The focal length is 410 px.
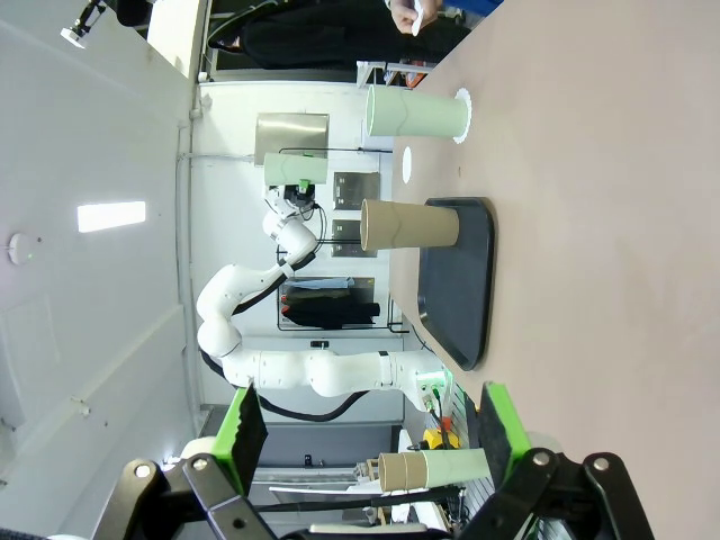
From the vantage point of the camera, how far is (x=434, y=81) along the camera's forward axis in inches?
31.10

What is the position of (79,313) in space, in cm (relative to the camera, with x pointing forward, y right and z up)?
(213.1, -180.7, -20.3)

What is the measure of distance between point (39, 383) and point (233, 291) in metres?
1.572

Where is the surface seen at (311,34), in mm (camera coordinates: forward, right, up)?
(2008, -309, 1397)

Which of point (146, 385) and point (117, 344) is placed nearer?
point (117, 344)

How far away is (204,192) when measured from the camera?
4191mm

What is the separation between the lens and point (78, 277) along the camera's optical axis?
212.6 cm

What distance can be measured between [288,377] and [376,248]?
0.588m

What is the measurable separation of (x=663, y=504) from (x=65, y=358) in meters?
2.672

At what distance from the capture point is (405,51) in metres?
2.215

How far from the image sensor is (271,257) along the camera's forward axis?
4343mm

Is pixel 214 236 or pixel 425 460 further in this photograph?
pixel 214 236

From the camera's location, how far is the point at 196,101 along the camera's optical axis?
403.3 cm

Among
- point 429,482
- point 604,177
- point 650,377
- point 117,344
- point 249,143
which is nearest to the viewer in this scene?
point 650,377

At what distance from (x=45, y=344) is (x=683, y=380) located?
8.268ft

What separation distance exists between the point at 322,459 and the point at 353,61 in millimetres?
4735

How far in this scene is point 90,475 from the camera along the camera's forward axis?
201.8cm

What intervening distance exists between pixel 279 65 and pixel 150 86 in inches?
57.15

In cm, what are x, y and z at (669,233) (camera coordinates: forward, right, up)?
(23.5, 21.9, 3.4)

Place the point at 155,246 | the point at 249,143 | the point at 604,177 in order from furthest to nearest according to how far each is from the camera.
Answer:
the point at 249,143, the point at 155,246, the point at 604,177

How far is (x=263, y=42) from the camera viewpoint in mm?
2033

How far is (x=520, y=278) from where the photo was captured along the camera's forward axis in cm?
47.0
